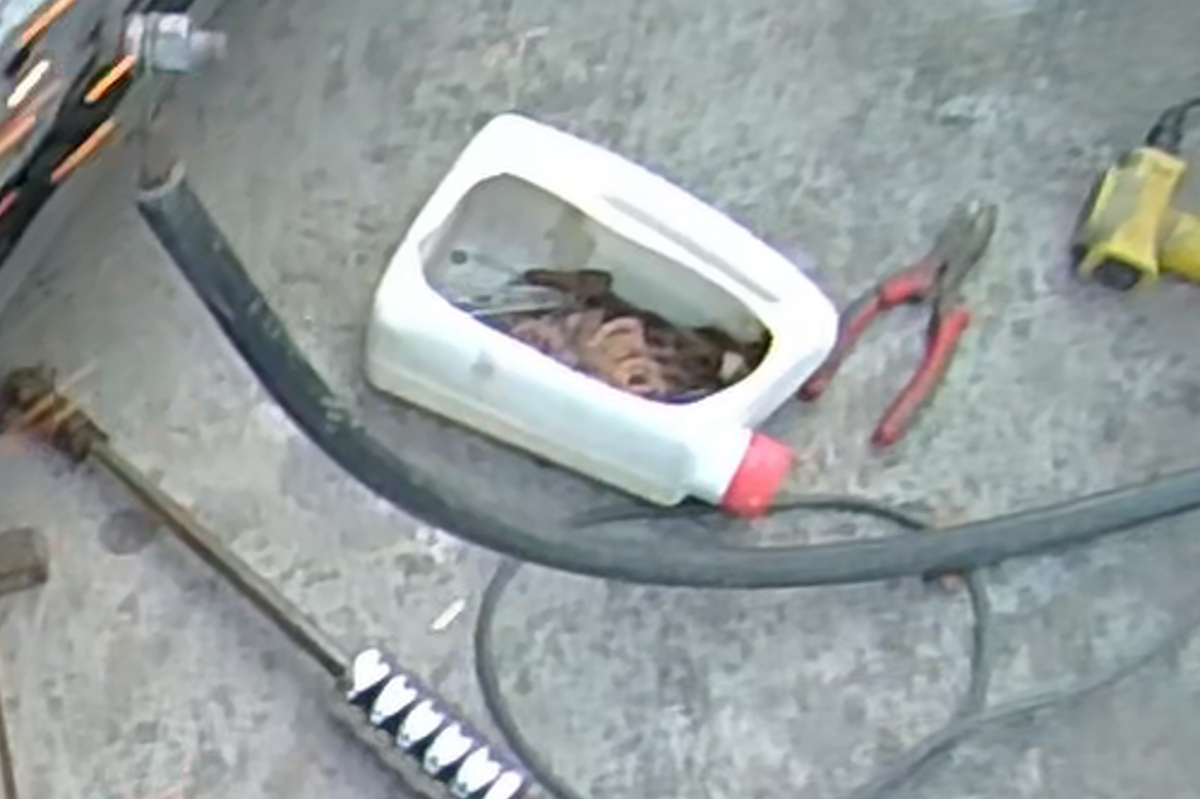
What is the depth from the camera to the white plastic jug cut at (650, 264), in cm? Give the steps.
Edge pixels: (373, 290), (787, 466)
Real span across the view: about 24.8 cm
Span in the image = sqrt((787 - 373)^2 + (466 - 290)^2) = 450 px
Focal length: about 1710 px
Distance from the camera = focal length * real span / span in the image = 1710 * 24.8 / 450 = 94.2 cm
